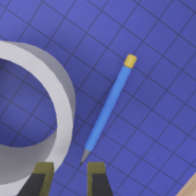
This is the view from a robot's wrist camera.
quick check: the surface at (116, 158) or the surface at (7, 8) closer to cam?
the surface at (7, 8)
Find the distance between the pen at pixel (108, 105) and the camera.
~6.3 in
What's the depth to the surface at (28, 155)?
~6.1 in
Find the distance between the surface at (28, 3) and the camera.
~5.7 in
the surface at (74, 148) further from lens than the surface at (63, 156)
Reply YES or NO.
YES
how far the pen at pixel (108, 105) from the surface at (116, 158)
~1.9 in
